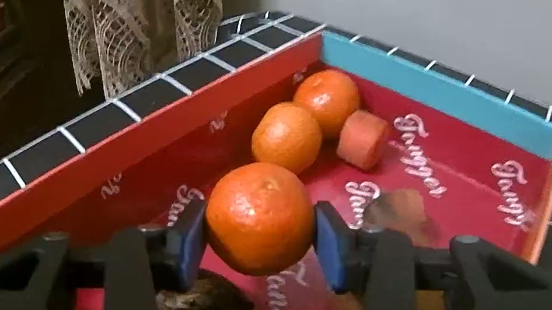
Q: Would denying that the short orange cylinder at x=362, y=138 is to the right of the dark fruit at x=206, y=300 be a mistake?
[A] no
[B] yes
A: [B] yes
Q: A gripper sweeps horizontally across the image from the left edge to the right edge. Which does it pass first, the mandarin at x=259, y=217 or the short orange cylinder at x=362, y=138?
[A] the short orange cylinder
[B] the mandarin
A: [B] the mandarin
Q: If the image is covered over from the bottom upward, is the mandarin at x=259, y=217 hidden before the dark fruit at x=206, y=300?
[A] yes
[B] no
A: [B] no
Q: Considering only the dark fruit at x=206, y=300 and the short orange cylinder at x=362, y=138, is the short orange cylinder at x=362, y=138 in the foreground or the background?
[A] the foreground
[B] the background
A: [B] the background
